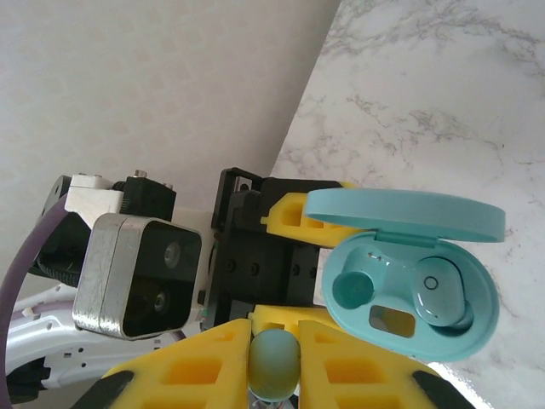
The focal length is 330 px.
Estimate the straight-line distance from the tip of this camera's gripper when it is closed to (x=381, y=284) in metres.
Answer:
0.047

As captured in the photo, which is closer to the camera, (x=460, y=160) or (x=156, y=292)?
(x=156, y=292)

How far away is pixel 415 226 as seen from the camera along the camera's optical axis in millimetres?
90

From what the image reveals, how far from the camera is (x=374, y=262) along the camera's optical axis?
0.124 meters

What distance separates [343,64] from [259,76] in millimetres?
186

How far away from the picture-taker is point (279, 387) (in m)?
0.078

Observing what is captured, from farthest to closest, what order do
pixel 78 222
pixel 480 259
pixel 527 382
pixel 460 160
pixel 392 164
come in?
pixel 392 164, pixel 460 160, pixel 480 259, pixel 527 382, pixel 78 222

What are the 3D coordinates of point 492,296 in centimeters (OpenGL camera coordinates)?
(6.6, -2.8, -9.9)

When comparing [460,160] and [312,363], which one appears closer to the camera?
[312,363]

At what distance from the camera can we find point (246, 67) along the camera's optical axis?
2.221ft

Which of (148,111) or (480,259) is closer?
(480,259)

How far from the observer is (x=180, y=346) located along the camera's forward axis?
0.073m

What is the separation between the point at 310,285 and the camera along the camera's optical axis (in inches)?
7.83

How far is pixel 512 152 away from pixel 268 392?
369mm

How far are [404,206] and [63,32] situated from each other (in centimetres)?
62.9

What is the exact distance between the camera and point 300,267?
192mm

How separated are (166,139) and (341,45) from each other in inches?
14.85

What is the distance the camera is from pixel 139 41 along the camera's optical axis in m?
0.572

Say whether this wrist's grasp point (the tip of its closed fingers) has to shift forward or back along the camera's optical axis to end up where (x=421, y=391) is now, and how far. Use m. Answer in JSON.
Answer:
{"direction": "back", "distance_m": 0.037}

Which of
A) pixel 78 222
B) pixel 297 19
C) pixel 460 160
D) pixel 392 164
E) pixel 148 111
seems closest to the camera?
pixel 78 222

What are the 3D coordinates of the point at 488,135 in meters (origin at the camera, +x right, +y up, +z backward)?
(0.234, 0.076, -0.360)

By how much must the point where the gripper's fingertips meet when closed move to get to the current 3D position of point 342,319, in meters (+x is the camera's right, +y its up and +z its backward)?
(0.025, -0.008, -0.032)

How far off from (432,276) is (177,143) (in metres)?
0.627

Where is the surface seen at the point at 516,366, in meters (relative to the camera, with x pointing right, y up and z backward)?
(0.218, -0.146, -0.296)

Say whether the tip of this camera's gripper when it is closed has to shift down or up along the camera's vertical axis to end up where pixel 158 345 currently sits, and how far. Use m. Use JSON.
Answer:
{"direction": "down", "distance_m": 0.151}

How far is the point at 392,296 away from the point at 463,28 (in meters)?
0.436

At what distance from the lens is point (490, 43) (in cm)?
37.9
